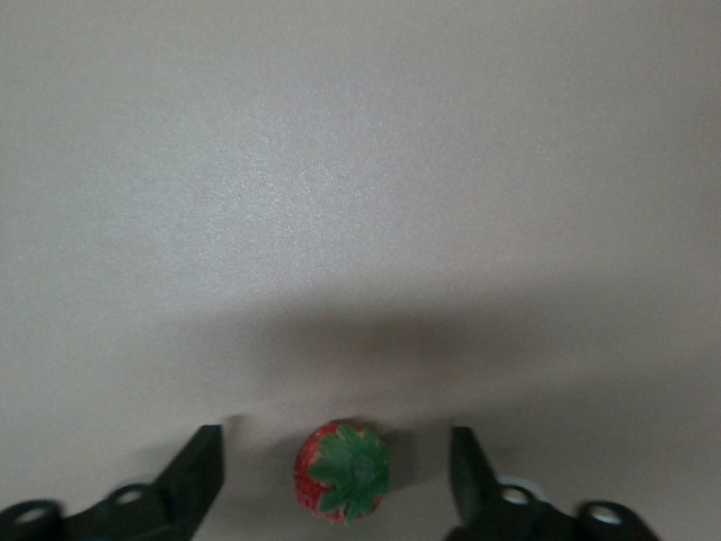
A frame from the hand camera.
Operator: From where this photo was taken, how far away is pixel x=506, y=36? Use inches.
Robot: It's 6.4in away.
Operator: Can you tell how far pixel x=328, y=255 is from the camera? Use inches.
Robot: 6.3in.
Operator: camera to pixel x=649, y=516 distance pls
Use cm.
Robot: Approximately 16.8cm.
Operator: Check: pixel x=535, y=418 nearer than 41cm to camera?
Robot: yes
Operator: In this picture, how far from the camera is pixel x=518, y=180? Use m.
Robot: The camera is 0.163m from pixel x=518, y=180.
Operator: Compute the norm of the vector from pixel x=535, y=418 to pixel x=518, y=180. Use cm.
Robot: approx 9.0cm
